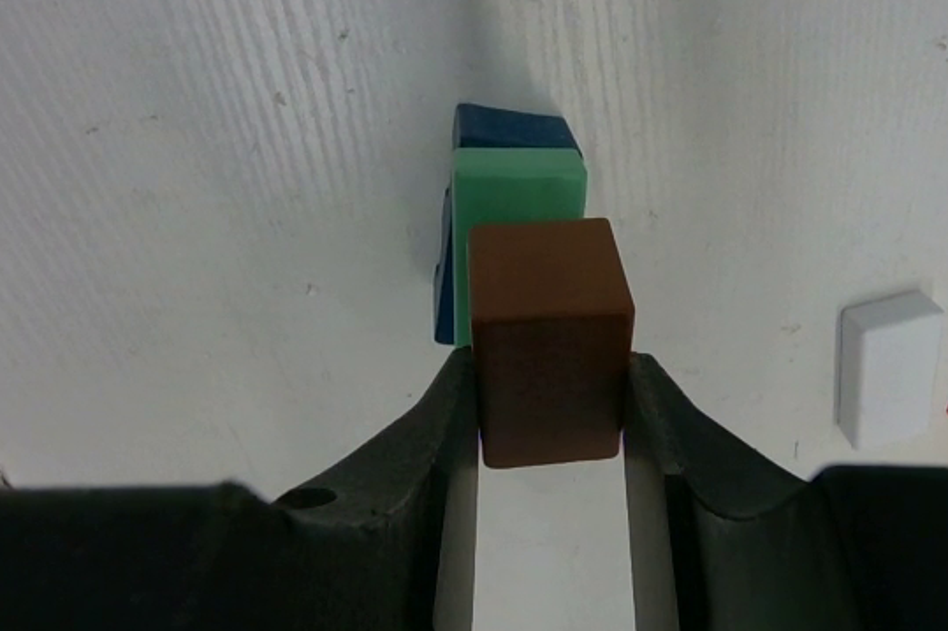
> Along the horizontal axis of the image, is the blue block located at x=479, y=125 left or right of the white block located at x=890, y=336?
left
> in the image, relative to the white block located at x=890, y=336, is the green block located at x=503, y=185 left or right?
left
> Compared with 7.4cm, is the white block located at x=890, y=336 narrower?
Yes
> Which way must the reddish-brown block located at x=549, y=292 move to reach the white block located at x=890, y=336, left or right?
right
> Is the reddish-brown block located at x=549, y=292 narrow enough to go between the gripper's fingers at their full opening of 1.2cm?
No
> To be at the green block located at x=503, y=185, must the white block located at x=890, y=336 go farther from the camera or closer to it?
closer
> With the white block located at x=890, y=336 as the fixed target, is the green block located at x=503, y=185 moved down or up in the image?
down
